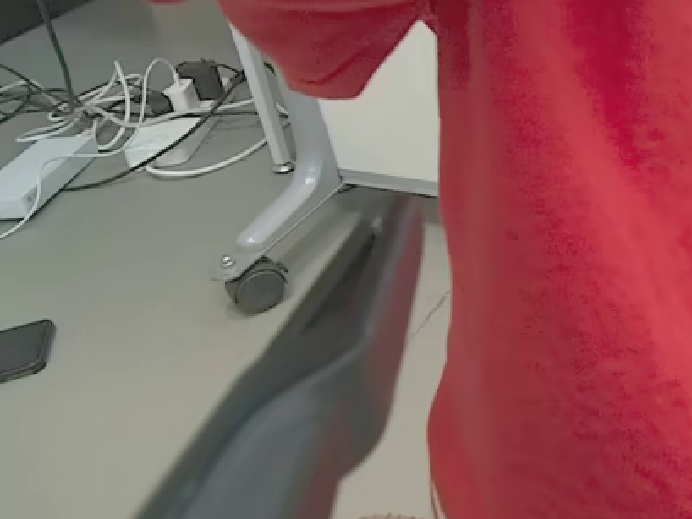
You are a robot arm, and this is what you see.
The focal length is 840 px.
In this picture, how far from the camera is the power strip seen at (26, 168)? Roughly is fine.
Answer:
139 centimeters.
distance from the power strip seen at (26, 168) to the hanging cloth seen at (599, 254)? Roughly is fine.
Answer:
137 centimeters.
Is the separation between pixel (369, 139) and the camera under 44 centimeters?
Answer:
Nope.
Checking: how far is pixel (38, 305) from my camera right now? Roughly is fine.
Answer:
112 centimeters.
